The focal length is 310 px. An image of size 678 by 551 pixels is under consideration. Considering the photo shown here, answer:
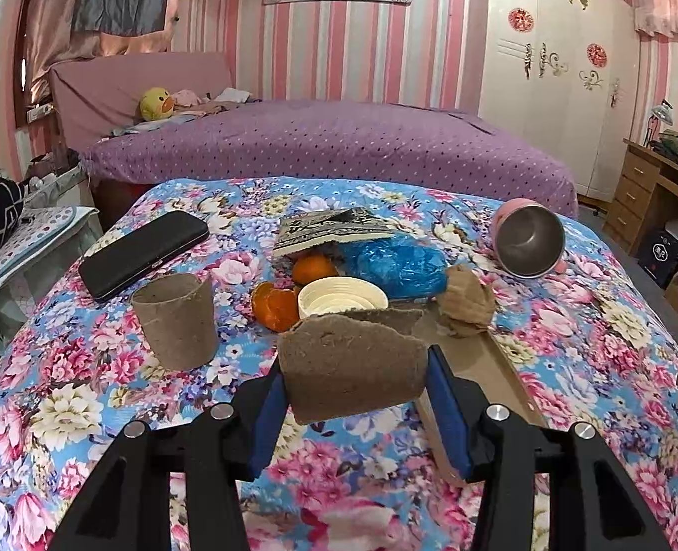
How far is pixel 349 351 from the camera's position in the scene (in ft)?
0.329

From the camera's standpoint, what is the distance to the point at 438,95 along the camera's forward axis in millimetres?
2354

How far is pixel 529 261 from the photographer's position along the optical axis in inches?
11.27

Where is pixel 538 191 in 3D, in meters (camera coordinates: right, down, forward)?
(0.660, -0.286, 0.849)

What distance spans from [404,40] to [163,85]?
2004 millimetres

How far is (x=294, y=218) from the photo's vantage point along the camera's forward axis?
0.316 meters

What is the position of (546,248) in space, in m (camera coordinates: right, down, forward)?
(0.220, -0.030, 0.274)

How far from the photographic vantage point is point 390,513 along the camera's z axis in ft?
0.384

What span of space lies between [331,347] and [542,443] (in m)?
0.071

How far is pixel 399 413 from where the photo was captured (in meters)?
0.165

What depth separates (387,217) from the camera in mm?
355

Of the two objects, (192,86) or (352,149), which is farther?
(192,86)

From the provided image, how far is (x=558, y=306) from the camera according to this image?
0.238m

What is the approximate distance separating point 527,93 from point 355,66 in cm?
148.3

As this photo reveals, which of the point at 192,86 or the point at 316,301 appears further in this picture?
the point at 192,86

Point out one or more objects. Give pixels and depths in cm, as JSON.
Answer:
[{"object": "cup", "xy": [176, 321], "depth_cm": 16.7}, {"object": "table", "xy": [108, 409], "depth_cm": 14.7}, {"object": "bowl", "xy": [340, 296], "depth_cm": 21.9}]

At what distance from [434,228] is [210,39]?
304.2 centimetres
